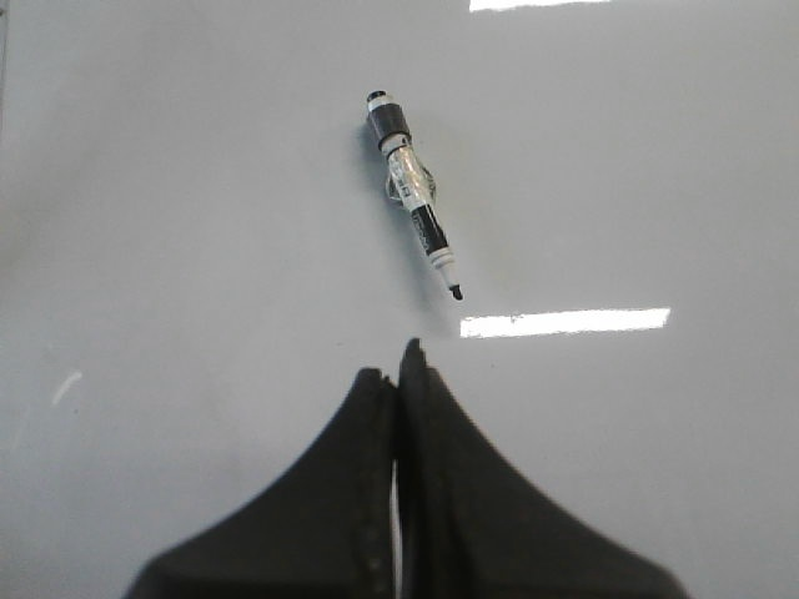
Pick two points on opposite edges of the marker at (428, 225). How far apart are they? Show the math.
Real span ≈ 13.6 cm
Opposite edges: (369, 95), (461, 297)
Span in pixels = √((461 − 369)² + (297 − 95)²) = 222 px
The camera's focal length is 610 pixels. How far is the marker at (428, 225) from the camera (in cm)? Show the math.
Depth = focal length × real span ÷ span in pixels = 610 × 13.6 ÷ 222 = 37.4 cm
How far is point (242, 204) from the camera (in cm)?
38.9
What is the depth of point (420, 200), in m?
0.359
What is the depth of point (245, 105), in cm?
40.1
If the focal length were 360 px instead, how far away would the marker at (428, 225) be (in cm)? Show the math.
Depth = focal length × real span ÷ span in pixels = 360 × 13.6 ÷ 222 = 22.1 cm
